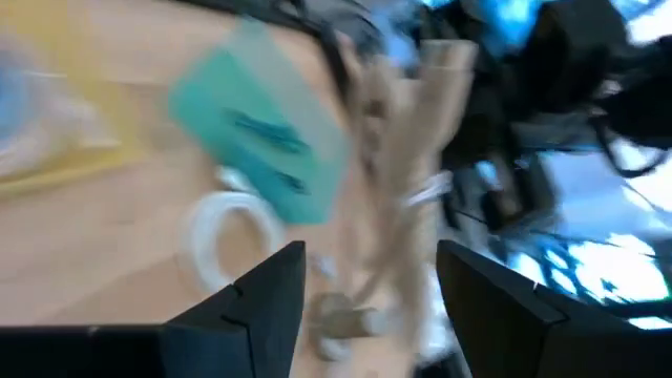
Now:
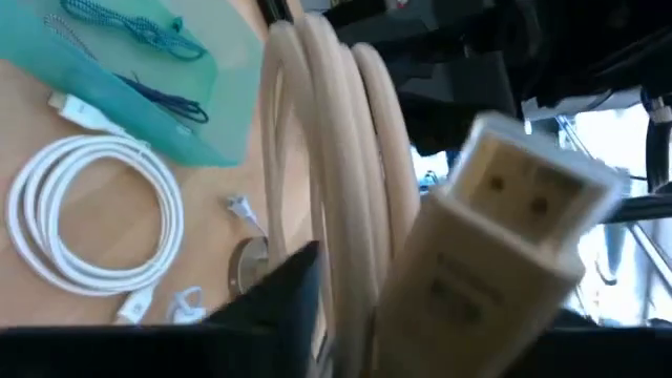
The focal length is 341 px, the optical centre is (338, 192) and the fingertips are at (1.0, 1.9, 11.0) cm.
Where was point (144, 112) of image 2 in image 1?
[268, 182]
